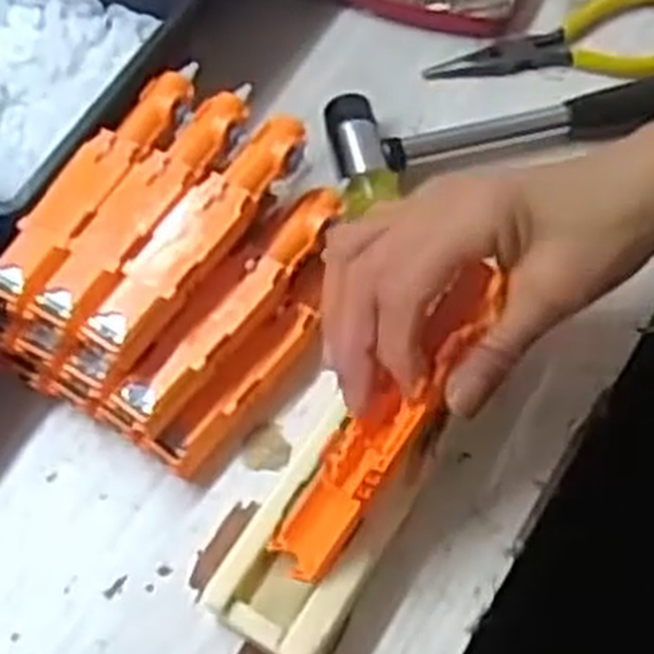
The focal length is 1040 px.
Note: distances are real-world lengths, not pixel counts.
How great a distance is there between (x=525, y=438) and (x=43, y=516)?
7.37 inches

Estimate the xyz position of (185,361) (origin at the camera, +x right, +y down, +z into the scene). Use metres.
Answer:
(-0.052, 0.013, 0.383)

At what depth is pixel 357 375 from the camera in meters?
0.347

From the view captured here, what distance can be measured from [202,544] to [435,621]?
89 millimetres

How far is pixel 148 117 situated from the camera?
417 mm

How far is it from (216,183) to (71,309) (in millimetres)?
73

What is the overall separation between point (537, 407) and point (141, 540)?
159 millimetres

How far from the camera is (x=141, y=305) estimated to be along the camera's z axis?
376 millimetres

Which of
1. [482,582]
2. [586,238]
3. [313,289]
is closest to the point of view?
[586,238]

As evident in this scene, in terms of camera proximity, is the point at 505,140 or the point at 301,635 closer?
the point at 301,635

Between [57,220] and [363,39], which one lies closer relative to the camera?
[57,220]

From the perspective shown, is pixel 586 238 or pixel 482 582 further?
pixel 482 582

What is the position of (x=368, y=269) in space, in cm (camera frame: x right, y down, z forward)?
(1.4, -2.0, 34.9)

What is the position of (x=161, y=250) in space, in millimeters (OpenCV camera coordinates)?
(-62, -29, 386)

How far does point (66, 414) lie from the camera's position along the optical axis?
41.4 cm

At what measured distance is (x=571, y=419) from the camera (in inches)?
15.90

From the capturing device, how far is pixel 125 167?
40.3 cm

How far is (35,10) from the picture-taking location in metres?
0.485

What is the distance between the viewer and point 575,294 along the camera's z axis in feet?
1.104

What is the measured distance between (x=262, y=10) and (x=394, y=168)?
0.127m

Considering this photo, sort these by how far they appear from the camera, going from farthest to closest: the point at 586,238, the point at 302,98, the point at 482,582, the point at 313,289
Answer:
the point at 302,98, the point at 313,289, the point at 482,582, the point at 586,238

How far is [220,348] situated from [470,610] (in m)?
0.129

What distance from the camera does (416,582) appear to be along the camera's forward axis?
1.240 ft
